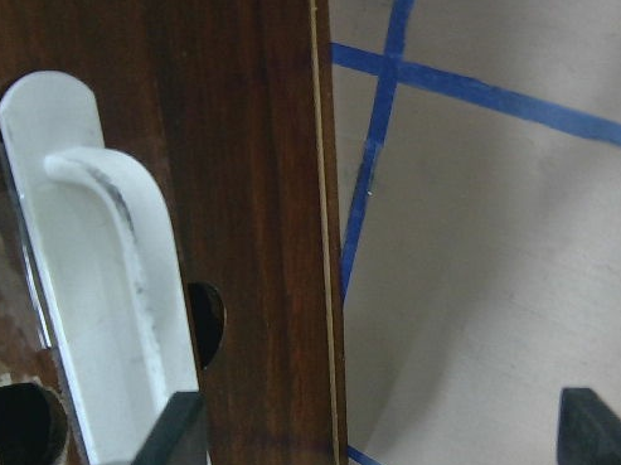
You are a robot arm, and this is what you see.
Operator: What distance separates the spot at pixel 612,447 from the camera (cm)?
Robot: 11.0 cm
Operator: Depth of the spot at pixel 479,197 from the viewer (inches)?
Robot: 10.6 in
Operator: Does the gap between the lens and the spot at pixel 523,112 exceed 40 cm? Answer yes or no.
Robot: no
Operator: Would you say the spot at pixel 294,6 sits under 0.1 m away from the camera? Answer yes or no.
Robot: no
